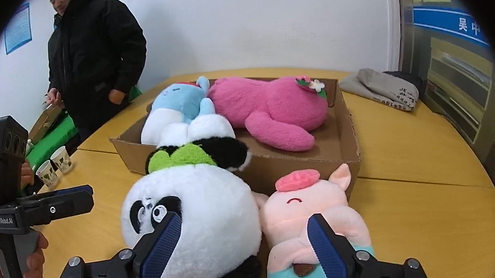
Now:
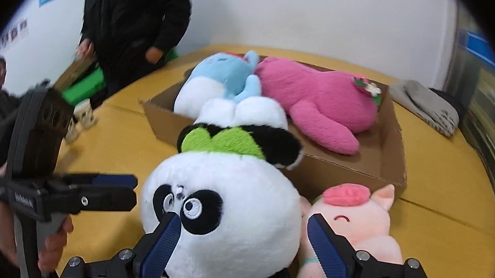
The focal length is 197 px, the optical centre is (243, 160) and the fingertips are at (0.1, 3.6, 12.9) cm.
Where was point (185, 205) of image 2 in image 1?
[154, 212]
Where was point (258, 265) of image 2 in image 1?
[222, 252]
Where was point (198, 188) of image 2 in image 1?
[162, 196]
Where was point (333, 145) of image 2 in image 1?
[289, 145]
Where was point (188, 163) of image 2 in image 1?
[153, 179]
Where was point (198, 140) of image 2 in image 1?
[160, 160]
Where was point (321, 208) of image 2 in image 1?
[277, 197]
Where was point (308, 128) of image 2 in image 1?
[263, 135]
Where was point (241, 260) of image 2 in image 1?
[205, 249]
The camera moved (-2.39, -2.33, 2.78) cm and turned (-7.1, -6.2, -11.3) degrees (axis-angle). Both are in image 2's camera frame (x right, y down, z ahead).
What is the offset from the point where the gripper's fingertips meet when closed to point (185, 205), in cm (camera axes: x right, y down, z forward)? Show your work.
Same point in image 1: (154, 212)
Lens distortion: noticeable, but triangulation still works here
Corrected for the turn = (154, 212) rotated by (7.1, 6.2, 11.3) degrees = (174, 170)
Parallax in y = 170 - 205 = -35 px
Pixels from centre = 170 - 160 = 10 px
Depth = (focal length * move down - pixels from centre * move ahead) / parallax = (197 * (-2.33) - 10 * 2.78) / (-35) = (-459.01 - 27.8) / (-35) = -486.81 / (-35) = 13.9 cm
Right of the camera ~ -4.3 cm
Down from the camera ~ 3.3 cm
From the fingertips = (right, down, depth) - fingertips = (-4.3, 3.3, 13.9) - (0.1, 3.6, 12.9) = (-4.4, -0.3, 1.0) cm
Would the fingertips close on that exact spot? maybe
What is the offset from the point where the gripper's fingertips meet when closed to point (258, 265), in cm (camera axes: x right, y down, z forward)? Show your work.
Same point in image 1: (222, 252)
Lens distortion: too large to triangulate
Depth ~ 13.0 cm
Right of the camera ~ 1.1 cm
Down from the camera ~ 7.7 cm
From the fingertips = (right, down, depth) - fingertips = (1.1, 7.7, 13.0) - (0.1, 3.6, 12.9) = (1.0, 4.1, 0.1) cm
Would the fingertips close on that exact spot? no
